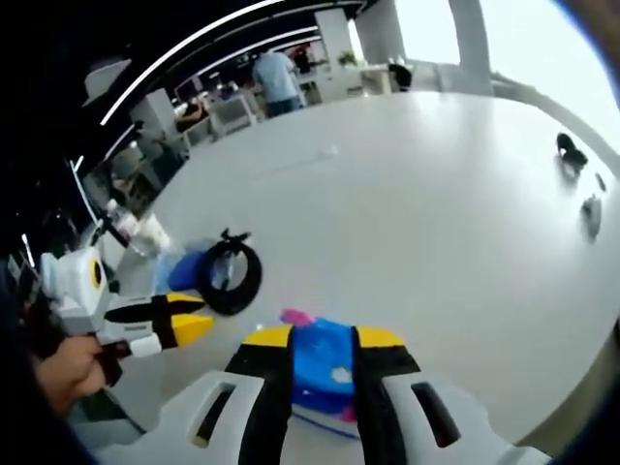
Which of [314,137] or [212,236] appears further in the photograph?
[314,137]

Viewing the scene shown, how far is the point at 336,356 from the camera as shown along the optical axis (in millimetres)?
170

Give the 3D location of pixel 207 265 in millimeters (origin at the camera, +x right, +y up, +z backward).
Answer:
(-168, -45, -273)

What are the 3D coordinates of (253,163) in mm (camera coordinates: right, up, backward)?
(-186, 204, -528)

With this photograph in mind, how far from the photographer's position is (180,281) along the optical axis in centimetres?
28.4

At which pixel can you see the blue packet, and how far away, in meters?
(323, 363), 0.165 meters

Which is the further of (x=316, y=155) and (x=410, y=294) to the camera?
(x=316, y=155)

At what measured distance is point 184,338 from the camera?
14.5 centimetres

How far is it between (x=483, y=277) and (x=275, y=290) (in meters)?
0.258

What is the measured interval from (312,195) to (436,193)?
212 mm

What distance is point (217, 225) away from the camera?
1.231ft

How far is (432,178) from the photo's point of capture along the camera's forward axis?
1.020 feet

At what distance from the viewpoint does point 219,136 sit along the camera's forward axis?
2050 millimetres

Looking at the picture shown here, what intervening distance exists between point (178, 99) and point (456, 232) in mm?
3881

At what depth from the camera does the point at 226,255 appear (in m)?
0.289

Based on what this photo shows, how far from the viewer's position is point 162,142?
2420mm

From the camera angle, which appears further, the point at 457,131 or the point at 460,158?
the point at 457,131

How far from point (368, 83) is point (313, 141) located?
15.115 feet

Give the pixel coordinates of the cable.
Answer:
(231,276)
